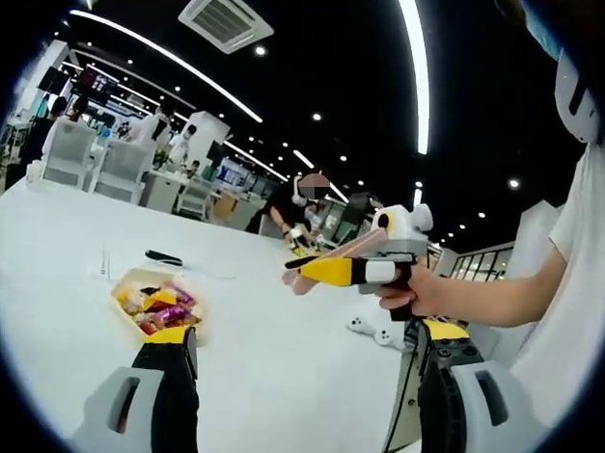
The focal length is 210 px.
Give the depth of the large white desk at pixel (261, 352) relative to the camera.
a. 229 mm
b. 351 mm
b
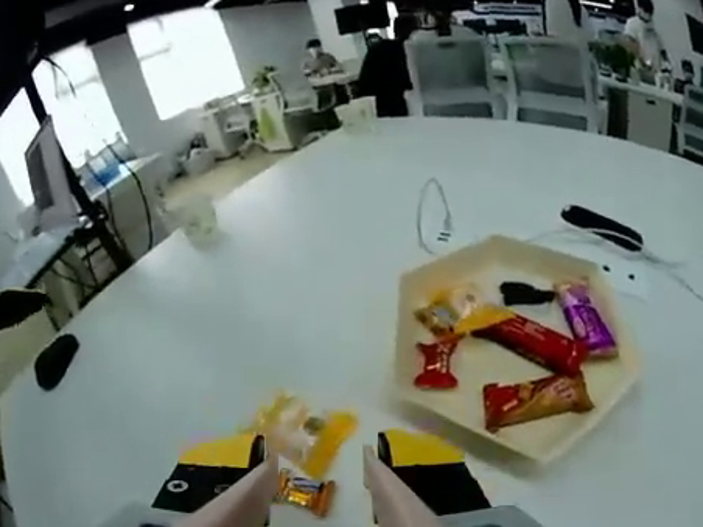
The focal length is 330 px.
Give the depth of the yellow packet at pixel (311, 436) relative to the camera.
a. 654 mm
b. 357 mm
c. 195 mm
c
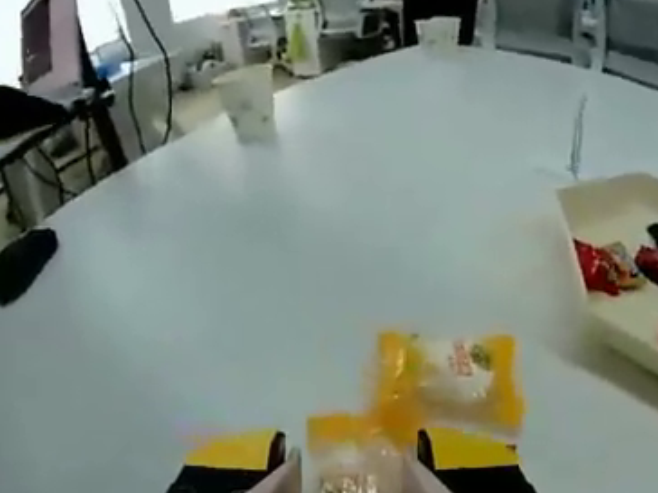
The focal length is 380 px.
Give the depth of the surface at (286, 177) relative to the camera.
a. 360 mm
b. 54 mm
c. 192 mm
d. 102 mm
a
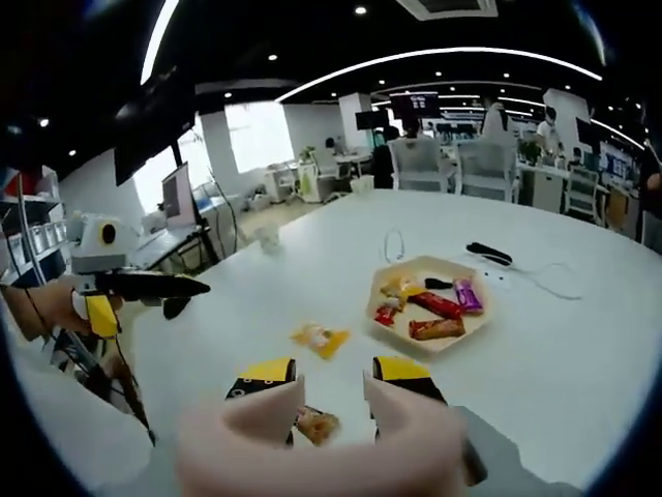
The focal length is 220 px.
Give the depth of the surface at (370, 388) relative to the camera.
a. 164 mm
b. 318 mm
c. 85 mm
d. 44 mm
c
